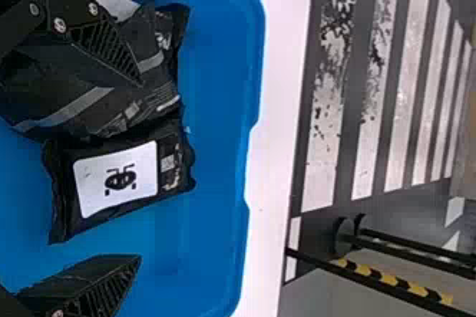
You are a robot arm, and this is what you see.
1. depth of the white label located at (92, 190)
Measure in meters.
0.231 m
2. length the white label located at (92, 190) please
Measure in meters.
0.062 m
